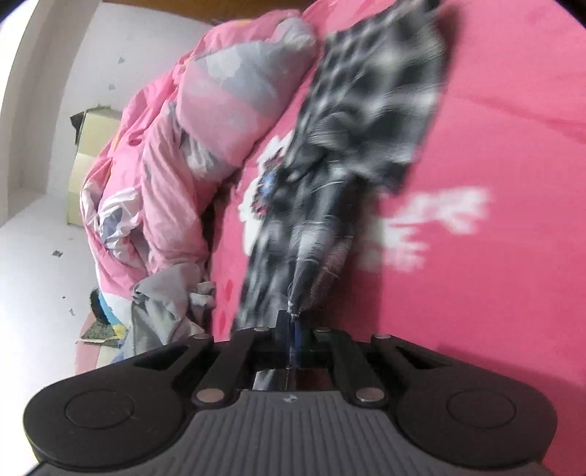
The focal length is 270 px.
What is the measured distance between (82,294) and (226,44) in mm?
1724

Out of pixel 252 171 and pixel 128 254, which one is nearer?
pixel 252 171

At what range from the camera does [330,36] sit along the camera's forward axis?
380mm

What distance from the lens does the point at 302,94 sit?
0.423 meters

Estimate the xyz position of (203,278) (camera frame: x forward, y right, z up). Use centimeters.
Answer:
(69.3, -23.7, -7.1)

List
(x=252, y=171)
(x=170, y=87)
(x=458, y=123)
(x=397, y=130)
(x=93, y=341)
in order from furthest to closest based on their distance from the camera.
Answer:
(x=93, y=341), (x=170, y=87), (x=252, y=171), (x=397, y=130), (x=458, y=123)

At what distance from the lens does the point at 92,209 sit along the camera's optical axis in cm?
73.9

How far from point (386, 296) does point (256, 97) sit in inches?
17.91

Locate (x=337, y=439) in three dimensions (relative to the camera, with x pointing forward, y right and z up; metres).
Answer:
(0.041, 0.008, -0.035)

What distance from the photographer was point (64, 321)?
120.2cm

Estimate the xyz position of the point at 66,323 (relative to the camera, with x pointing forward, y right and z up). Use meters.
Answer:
(1.206, -1.386, -0.436)

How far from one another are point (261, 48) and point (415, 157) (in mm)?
391

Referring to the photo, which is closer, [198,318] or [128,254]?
[198,318]

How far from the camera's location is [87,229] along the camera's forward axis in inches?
28.62

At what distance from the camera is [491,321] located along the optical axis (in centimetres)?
9.6

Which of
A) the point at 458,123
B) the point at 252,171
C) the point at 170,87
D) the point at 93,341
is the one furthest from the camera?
the point at 93,341

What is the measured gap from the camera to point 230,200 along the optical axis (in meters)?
0.649

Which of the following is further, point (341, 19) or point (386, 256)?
point (341, 19)

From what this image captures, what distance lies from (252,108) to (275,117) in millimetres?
49

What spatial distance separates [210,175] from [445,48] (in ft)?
1.898

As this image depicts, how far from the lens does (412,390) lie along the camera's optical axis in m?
0.053

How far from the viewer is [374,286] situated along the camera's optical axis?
17.3 centimetres

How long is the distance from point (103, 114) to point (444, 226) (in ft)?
7.686
